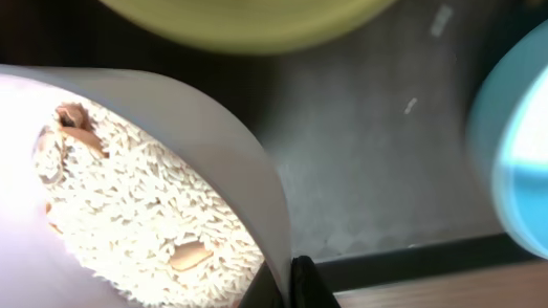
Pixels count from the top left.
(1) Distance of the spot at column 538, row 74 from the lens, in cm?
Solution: roughly 11.9 cm
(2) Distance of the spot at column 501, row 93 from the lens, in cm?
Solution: roughly 14.2 cm
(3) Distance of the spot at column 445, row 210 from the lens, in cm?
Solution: roughly 19.4 cm
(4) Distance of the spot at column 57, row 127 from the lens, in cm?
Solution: roughly 12.0 cm
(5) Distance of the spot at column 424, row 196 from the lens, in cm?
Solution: roughly 19.1 cm
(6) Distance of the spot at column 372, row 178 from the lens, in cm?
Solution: roughly 18.6 cm
